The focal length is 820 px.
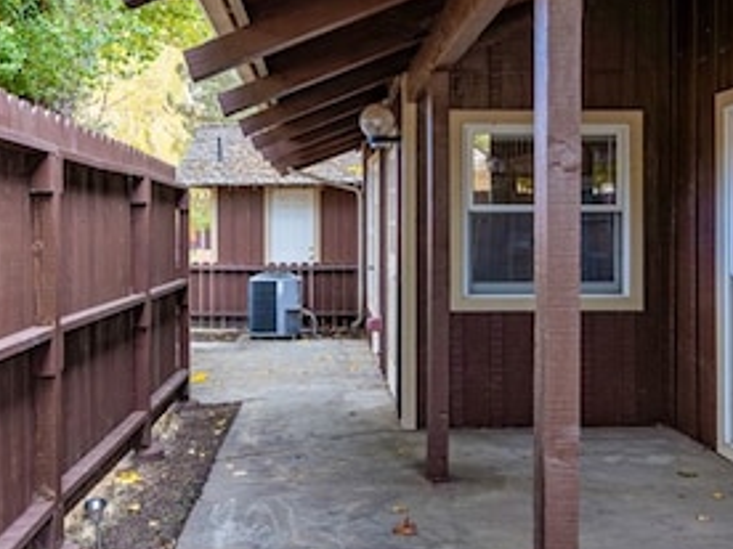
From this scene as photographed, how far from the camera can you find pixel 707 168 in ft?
17.8

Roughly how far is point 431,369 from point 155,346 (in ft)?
7.82

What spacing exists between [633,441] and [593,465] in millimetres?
743

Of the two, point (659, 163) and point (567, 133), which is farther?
point (659, 163)

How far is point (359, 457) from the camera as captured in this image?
211 inches

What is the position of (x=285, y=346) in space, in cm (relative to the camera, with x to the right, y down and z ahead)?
(-110, 93, 1101)

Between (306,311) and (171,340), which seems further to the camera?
(306,311)

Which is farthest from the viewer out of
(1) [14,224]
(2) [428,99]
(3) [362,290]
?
(3) [362,290]

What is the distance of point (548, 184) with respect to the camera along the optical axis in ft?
7.86

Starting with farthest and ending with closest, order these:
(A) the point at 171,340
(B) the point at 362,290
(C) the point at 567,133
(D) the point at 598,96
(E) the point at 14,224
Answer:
(B) the point at 362,290 → (A) the point at 171,340 → (D) the point at 598,96 → (E) the point at 14,224 → (C) the point at 567,133

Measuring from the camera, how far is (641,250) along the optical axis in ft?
19.6

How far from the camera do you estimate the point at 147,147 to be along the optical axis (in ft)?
54.8

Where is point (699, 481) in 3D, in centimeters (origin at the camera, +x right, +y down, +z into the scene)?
(188, 116, 484)

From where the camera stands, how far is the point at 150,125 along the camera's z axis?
17.2m

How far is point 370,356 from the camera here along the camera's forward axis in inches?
392

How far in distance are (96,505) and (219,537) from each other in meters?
0.59

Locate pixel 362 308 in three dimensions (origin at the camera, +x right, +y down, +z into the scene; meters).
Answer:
(-0.08, 0.50, 12.83)

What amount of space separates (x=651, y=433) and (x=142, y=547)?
3.67 meters

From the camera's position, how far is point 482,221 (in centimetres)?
604

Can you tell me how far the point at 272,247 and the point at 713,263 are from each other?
9.14 m

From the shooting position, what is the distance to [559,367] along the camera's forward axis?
2433 millimetres

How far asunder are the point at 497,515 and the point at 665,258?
8.64 feet

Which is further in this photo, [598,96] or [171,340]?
[171,340]
